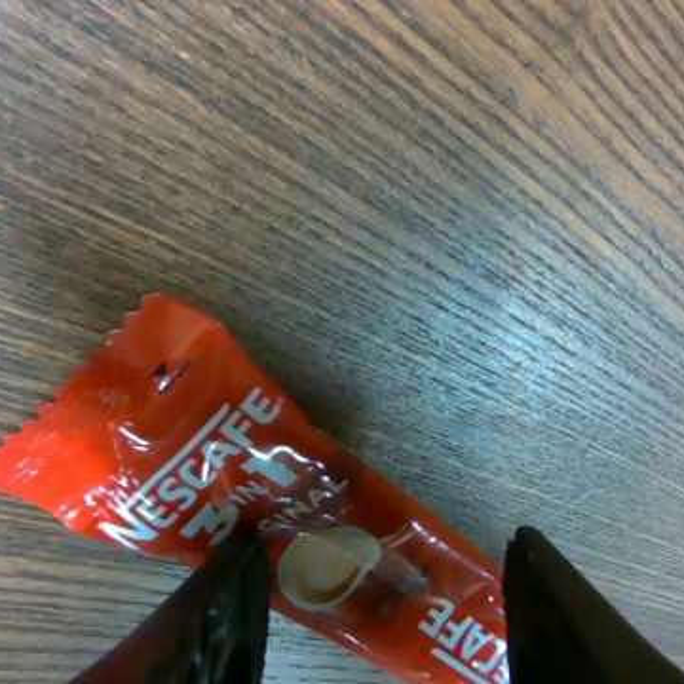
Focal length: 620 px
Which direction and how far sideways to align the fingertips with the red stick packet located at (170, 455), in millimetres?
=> Just about 28 millimetres to the left.
